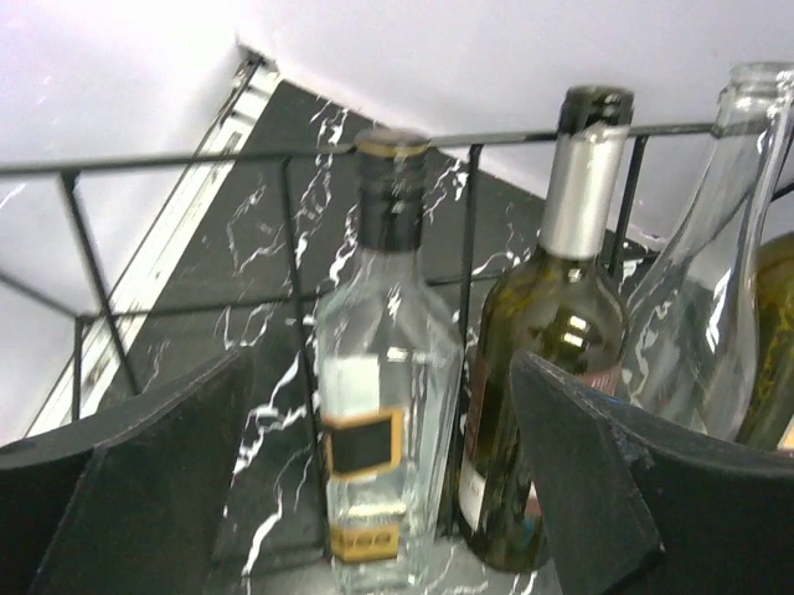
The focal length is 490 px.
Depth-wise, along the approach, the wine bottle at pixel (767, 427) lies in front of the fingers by 4.8 cm.
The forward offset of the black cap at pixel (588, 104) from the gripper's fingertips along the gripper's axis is 10.4 cm.
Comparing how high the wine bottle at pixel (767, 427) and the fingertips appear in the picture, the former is lower.
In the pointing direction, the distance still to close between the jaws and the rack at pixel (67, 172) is 7.7 cm.
